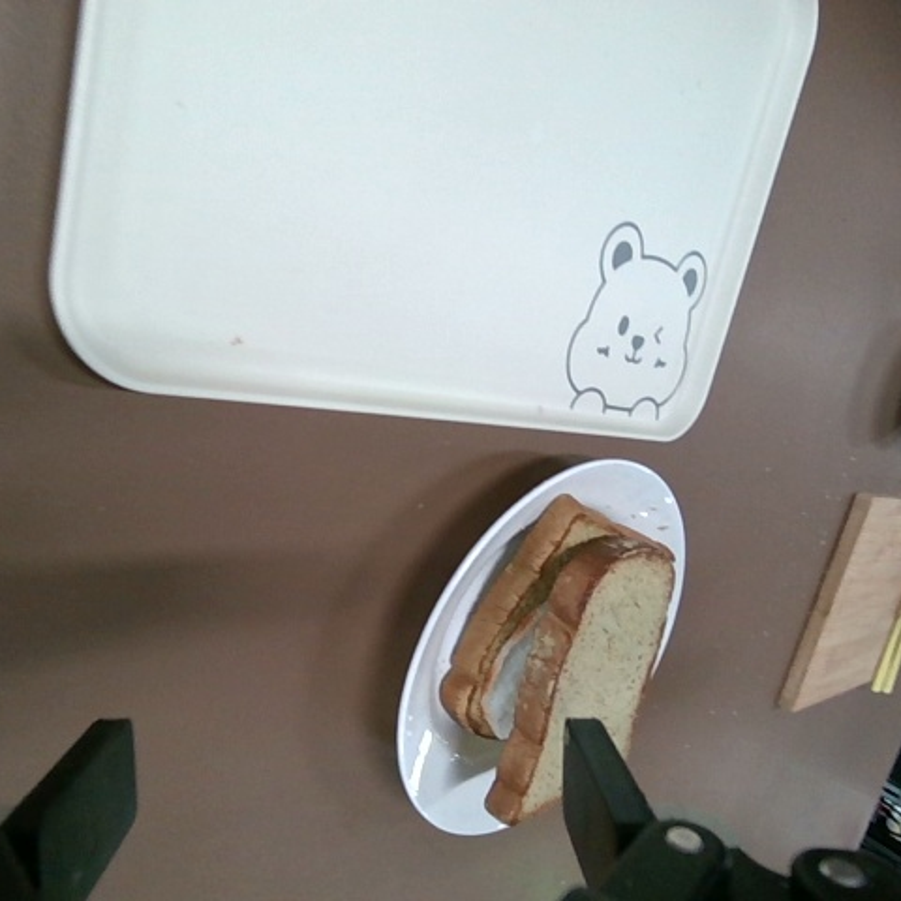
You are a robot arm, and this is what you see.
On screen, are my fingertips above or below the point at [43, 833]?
In the image, the fingertips are above the point at [43, 833].
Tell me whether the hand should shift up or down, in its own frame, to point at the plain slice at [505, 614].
It's down in the gripper's frame.
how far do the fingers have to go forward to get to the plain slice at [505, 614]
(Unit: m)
Approx. 0.196 m.
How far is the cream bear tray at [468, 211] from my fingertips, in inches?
About 8.8 in.
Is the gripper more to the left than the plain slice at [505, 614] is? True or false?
True.
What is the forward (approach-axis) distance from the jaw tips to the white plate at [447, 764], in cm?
21.5 cm or so.
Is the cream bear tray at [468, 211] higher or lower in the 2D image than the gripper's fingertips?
The cream bear tray at [468, 211] is higher in the 2D image.
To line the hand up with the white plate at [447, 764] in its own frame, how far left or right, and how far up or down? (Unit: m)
Shift 0.037 m right and 0.122 m down.
